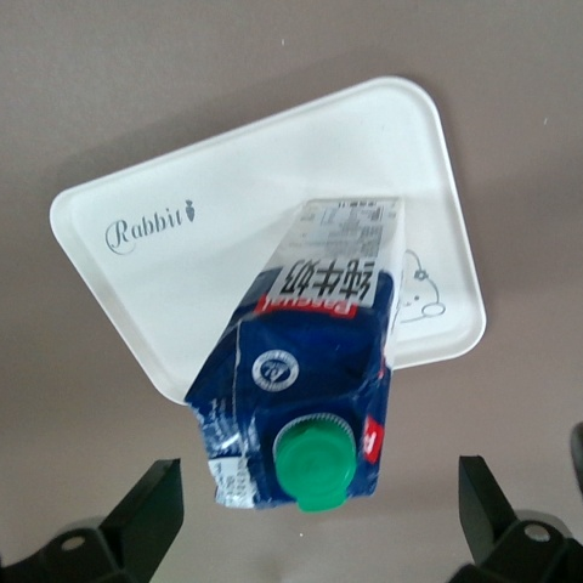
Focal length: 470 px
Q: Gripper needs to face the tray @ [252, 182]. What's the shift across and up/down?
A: left by 5.8 centimeters, up by 11.8 centimeters
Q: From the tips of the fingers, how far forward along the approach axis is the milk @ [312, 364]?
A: ~2.3 centimeters
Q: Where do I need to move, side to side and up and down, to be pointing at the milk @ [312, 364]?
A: left by 0.4 centimeters, up by 2.9 centimeters
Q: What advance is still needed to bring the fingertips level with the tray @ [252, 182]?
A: ~18.4 centimeters
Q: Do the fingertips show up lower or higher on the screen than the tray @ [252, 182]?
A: lower
